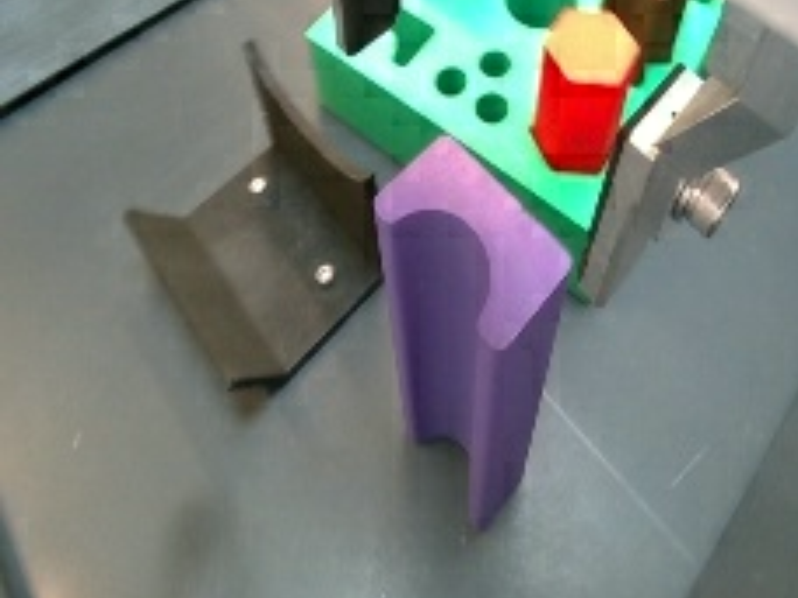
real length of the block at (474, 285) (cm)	14
